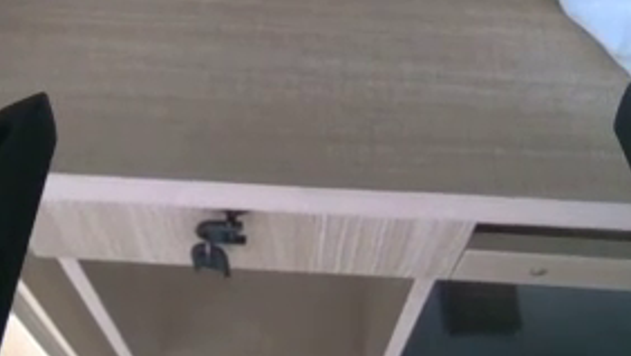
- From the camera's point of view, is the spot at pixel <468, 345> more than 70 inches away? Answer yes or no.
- no
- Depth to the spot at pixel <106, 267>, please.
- 25.8 inches
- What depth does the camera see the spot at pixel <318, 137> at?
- 15.6 inches
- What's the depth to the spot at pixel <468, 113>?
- 16.2 inches
